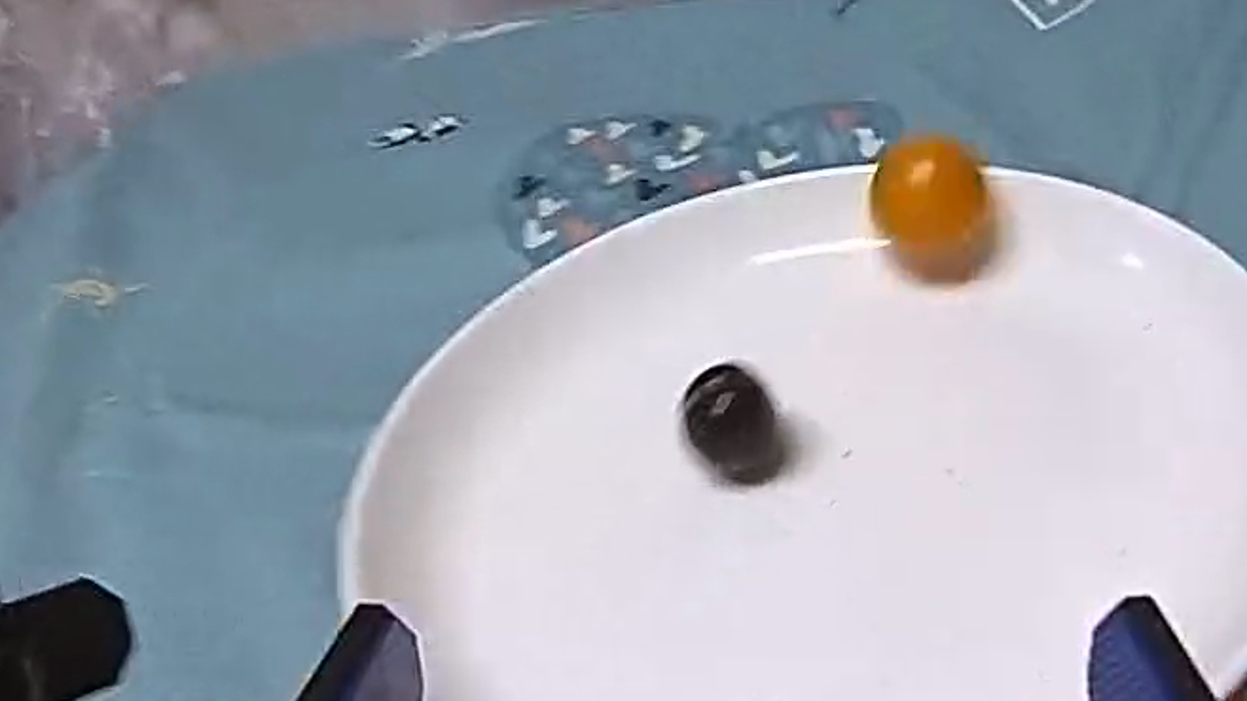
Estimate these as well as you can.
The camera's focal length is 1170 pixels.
### After a 180-degree roll of the camera about its lens axis, is the dark plum pictured to the left or right of the small orange fruit at x=931, y=207?
Right.

### Which border of the image, left or right, is farther from the white plate at x=963, y=654?
Left.

### Scanning the image column by column from right to left, which do you reach first, the dark plum or the small orange fruit at x=931, y=207?
The small orange fruit.

### Going from the bottom of the image toward the top, which do you get to later: the small orange fruit at x=931, y=207 or the dark plum?
The small orange fruit.

